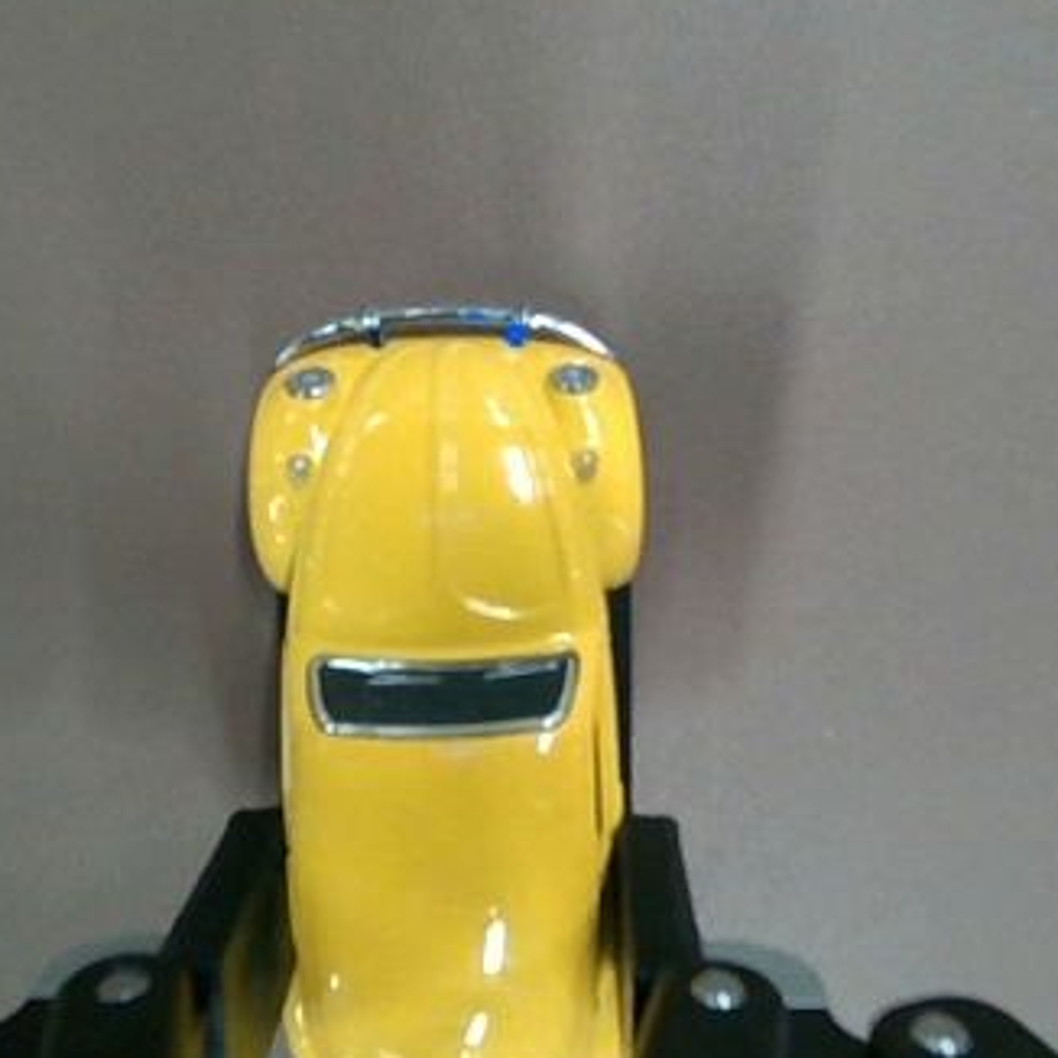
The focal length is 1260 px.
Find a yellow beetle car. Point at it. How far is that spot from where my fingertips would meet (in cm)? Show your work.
Where the fingertips would meet: pixel (461, 887), depth ≈ 16.4 cm
Yellow beetle car: pixel (442, 715), depth ≈ 13.8 cm
Ahead = object depth − fingertip depth = 13.8 − 16.4 = -2.6 cm
Right of the fingertips ≈ 0.0 cm
Down from the fingertips ≈ -2.8 cm
Distance = √(ahead² + right² + down²) = √((-2.6)² + 0.0² + (-2.8)²) = 3.8 cm
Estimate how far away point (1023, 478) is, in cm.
16.6
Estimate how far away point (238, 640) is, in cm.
16.3
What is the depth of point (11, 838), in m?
0.165
